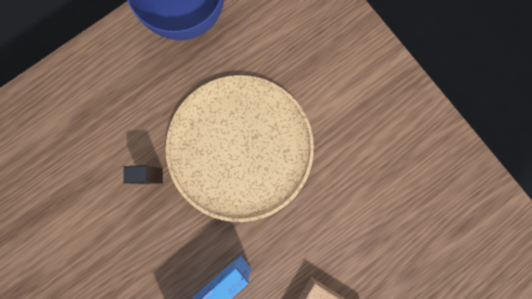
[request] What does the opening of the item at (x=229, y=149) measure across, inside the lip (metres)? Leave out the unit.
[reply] 0.14
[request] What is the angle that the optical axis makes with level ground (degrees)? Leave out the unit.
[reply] 83
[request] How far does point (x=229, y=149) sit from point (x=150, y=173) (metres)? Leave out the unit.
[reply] 0.08
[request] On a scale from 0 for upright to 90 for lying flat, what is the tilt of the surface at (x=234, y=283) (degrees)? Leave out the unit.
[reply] 90
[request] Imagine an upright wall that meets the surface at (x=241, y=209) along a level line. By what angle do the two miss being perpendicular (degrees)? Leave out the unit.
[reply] 20
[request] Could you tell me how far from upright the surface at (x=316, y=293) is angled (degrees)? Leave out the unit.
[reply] 89
